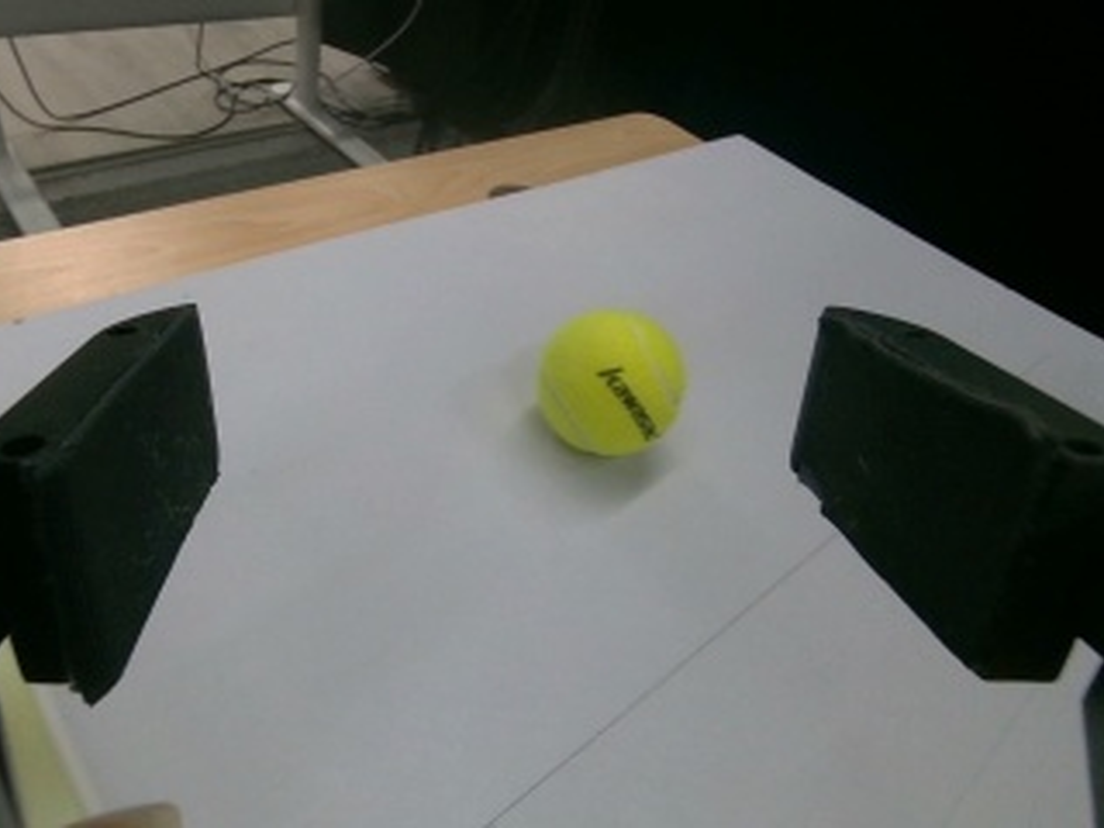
open gripper how much for the tennis ball, in millimetres? Tell me briefly. Answer: A grasp on the tennis ball requires a jaw opening of about 62 millimeters.
